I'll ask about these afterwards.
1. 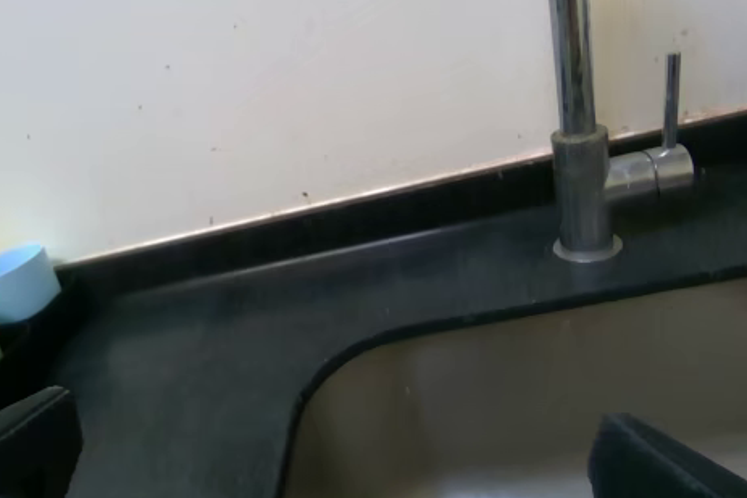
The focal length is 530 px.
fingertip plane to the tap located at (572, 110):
30.1 centimetres.
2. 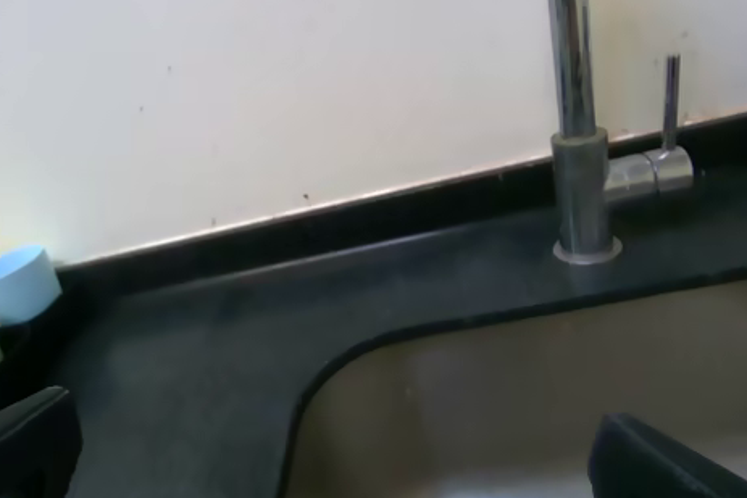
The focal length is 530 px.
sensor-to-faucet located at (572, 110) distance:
36.7 centimetres.
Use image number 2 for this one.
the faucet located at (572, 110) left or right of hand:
Right.
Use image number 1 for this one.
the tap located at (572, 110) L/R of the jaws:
Right.
